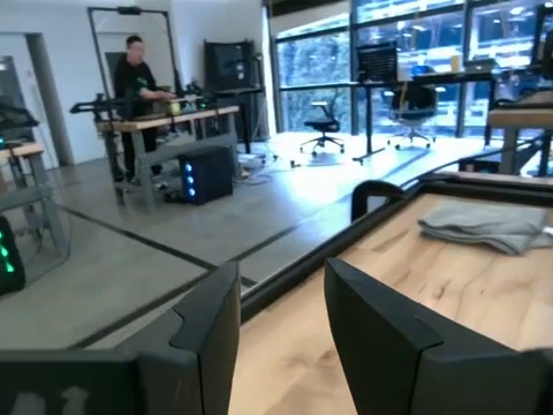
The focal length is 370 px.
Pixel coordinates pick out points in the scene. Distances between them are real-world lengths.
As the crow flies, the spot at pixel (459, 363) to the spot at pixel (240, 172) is 4.1 metres.
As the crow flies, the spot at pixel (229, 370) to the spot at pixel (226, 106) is 3.8 metres.
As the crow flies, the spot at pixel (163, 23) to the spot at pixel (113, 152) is 1.9 metres.
